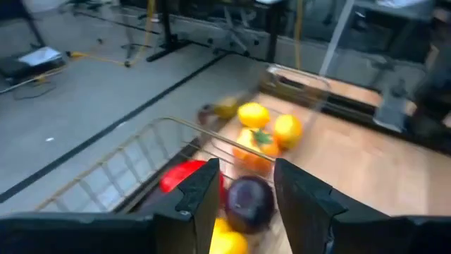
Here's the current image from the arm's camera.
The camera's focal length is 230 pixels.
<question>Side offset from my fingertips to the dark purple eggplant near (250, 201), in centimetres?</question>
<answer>Right 1.6 cm.</answer>
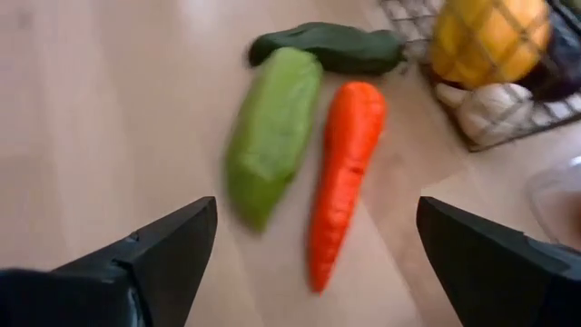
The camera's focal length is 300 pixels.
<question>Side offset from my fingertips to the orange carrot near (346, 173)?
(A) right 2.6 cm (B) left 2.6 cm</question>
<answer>A</answer>
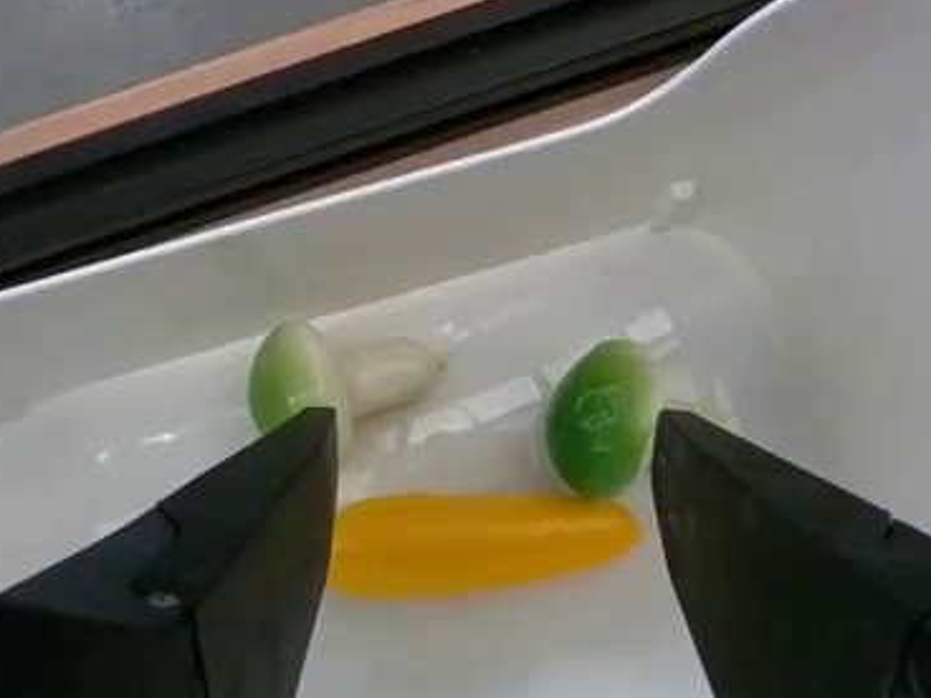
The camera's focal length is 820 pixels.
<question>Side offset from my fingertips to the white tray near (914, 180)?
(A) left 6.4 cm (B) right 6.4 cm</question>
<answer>B</answer>
